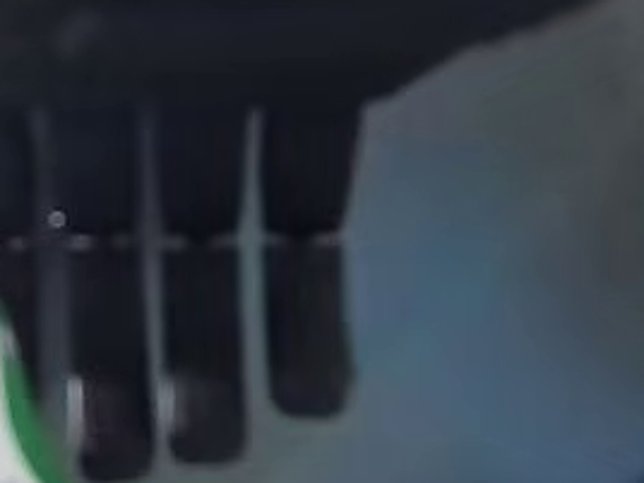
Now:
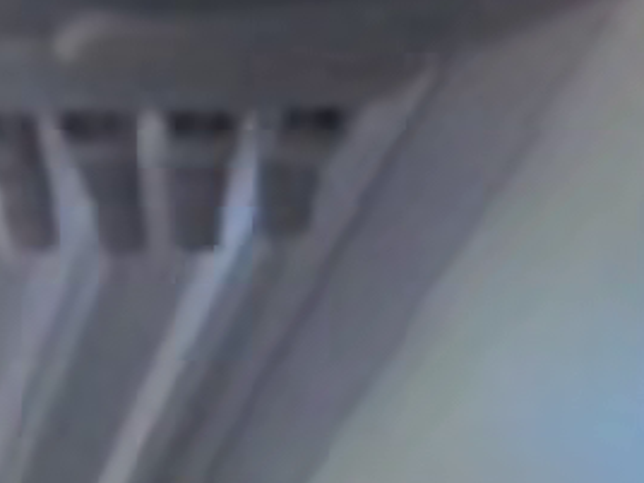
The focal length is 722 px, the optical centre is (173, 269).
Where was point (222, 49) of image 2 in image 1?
on the gripper
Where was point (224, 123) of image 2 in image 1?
on the gripper
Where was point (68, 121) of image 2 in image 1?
on the gripper
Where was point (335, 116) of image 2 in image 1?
on the gripper
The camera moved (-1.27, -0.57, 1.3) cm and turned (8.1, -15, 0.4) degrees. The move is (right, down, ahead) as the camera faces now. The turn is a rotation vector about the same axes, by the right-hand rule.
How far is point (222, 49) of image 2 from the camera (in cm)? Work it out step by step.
Match in image 1: it moves with the camera, so can't triangulate
Depth by eye ~ 6.4 cm
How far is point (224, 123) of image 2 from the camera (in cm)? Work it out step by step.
Match in image 1: it moves with the camera, so can't triangulate
Depth by eye ~ 9.6 cm
